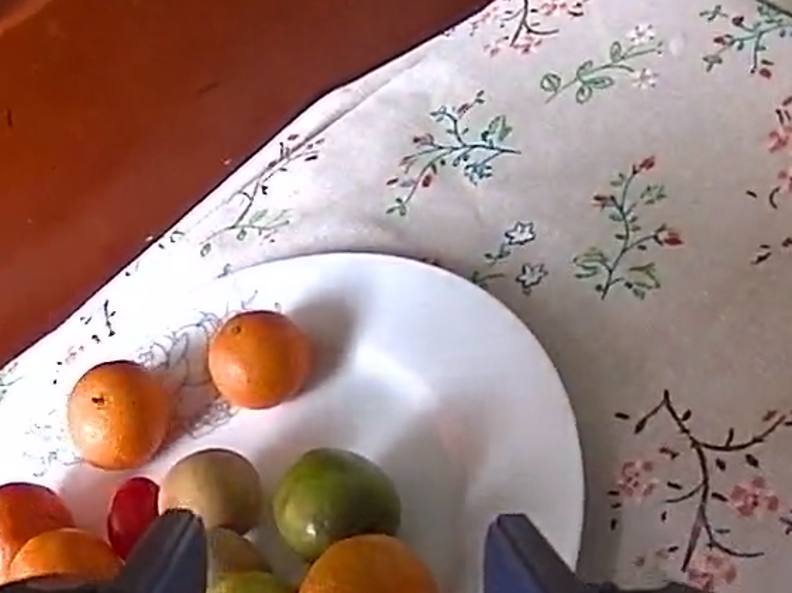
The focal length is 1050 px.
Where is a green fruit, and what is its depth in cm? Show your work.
Pixel: (331, 496)
Edge pixels: (274, 517), (390, 480)
Size in the image = sqrt((390 - 274)^2 + (517 - 480)^2) = 122 px
Actual size: about 2.9 cm
Depth = focal length * actual size / size in the image = 1050 * 2.9 / 122 = 25.0 cm
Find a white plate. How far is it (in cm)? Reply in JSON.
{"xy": [433, 382], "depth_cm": 28.3}
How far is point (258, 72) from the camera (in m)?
0.390
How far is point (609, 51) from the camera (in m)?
0.345
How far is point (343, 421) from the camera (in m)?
0.295
